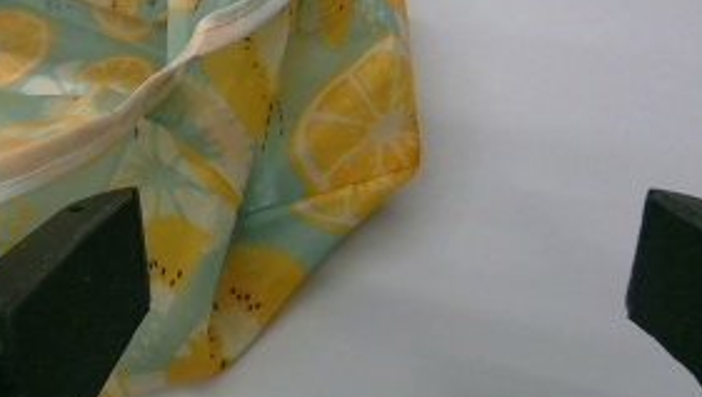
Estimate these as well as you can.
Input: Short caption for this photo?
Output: Fruit-print fabric item on a white surface
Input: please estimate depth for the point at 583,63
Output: about 19.8 cm
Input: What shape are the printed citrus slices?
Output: Round, with wedge-shaped segments
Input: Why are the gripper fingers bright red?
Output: They aren't red; they're black.
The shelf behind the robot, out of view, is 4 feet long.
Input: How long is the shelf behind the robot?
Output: The shelf behind the robot is 4 feet long.
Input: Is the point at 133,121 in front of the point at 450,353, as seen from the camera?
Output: yes
